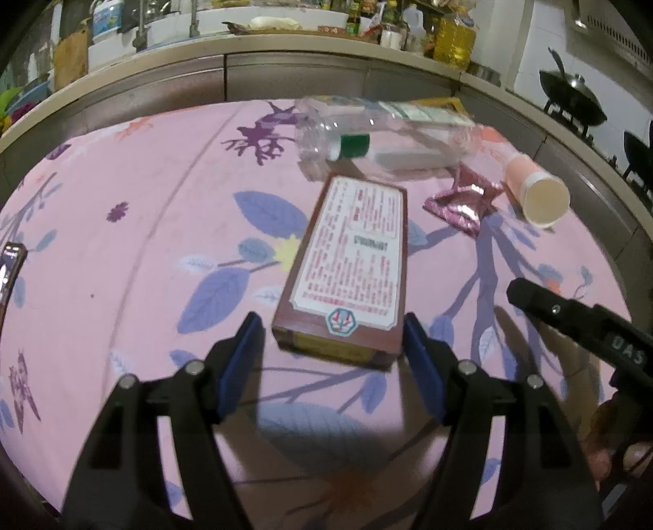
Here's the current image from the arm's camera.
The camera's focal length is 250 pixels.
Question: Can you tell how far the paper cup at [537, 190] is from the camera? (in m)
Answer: The depth is 0.188 meters.

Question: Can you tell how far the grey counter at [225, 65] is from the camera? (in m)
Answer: The depth is 0.407 meters.

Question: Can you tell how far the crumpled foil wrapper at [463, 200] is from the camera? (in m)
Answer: The depth is 0.192 meters.

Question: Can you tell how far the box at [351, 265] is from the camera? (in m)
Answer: The depth is 0.126 meters.

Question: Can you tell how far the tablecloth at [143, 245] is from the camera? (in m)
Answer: The depth is 0.143 meters.

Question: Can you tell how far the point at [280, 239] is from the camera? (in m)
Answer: The depth is 0.161 meters.

